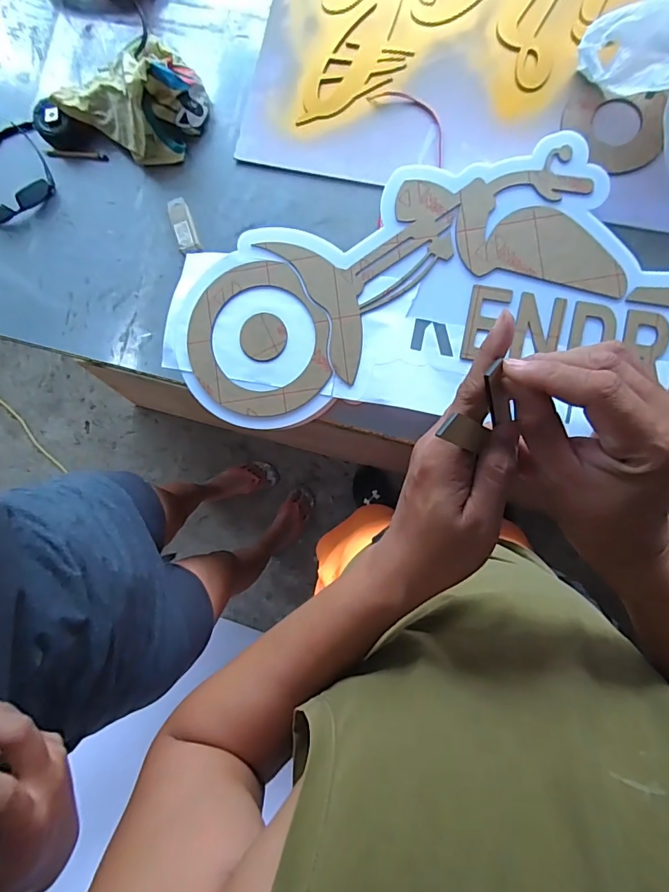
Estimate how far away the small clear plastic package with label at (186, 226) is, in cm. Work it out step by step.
Edges: (174, 199), (192, 253)
Physical size ~ 9.6 cm
Size in pixels = sqrt((192 - 174)**2 + (253 - 199)**2) = 57 px
Focal length ~ 460 px
Distance = focal length * physical size / size in pixels = 460 * 9.6 / 57 = 77.5 cm
